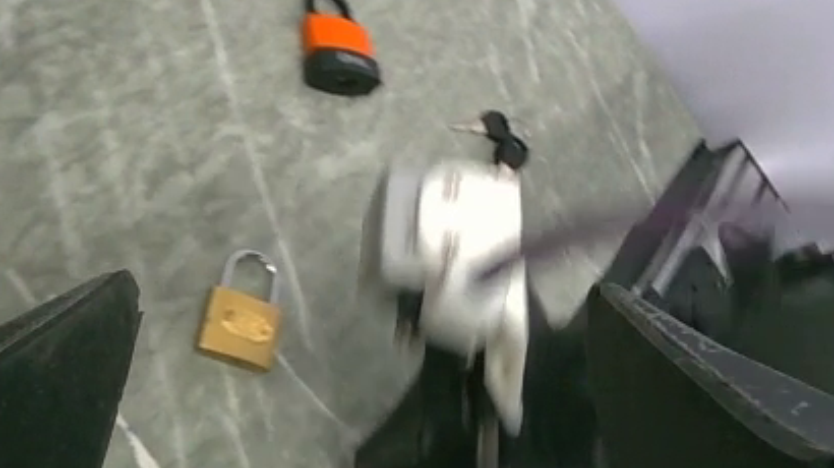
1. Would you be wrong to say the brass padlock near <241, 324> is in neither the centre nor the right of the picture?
No
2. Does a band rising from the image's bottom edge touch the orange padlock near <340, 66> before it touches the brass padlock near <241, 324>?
No
